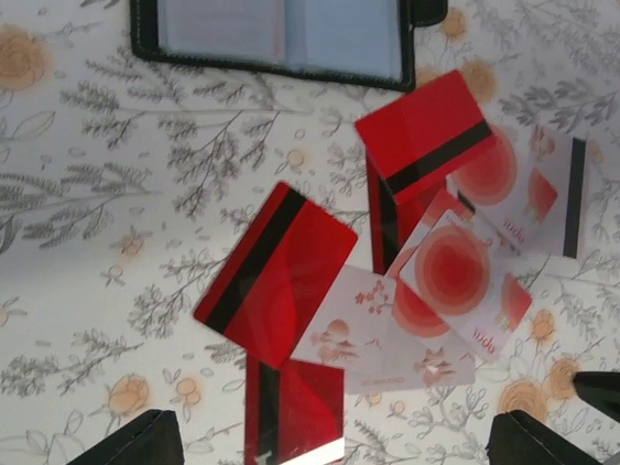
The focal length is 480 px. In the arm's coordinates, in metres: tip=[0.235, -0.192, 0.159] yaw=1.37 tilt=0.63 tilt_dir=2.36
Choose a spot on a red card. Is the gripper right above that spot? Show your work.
Red card: pixel (270, 287)
Where the gripper would land: (224, 355)
Offset right in the image ≈ 0.024 m
Offset up in the image ≈ 0.034 m
Image right, in the arm's axes = (cos(yaw), sin(yaw)) = (cos(1.37), sin(1.37)) = (0.199, 0.980)
Image up, in the arm's axes = (-sin(yaw), cos(yaw)) = (-0.980, 0.199)
Move = offset right * image right + offset up * image up = 0.024 * (0.199, 0.980) + 0.034 * (-0.980, 0.199) = (-0.029, 0.030) m
Target = tip + move = (0.235, -0.192) + (-0.029, 0.030) = (0.206, -0.162) m
Distance to move = sqrt((-0.029)^2 + 0.030^2) = 0.042 m
Lined up (within 0.02 m)? 0.042 >= 0.02, so no
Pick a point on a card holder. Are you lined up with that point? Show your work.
Card holder: pixel (312, 57)
Where the gripper would land: (224, 355)
Offset right in the image ≈ 0.043 m
Offset up in the image ≈ 0.155 m
Image right, in the arm's axes = (cos(yaw), sin(yaw)) = (cos(1.37), sin(1.37)) = (0.199, 0.980)
Image up, in the arm's axes = (-sin(yaw), cos(yaw)) = (-0.980, 0.199)
Move = offset right * image right + offset up * image up = 0.043 * (0.199, 0.980) + 0.155 * (-0.980, 0.199) = (-0.143, 0.073) m
Target = tip + move = (0.235, -0.192) + (-0.143, 0.073) = (0.092, -0.119) m
Distance to move = sqrt((-0.143)^2 + 0.073^2) = 0.161 m
Lined up (within 0.02 m)? 0.161 >= 0.02, so no
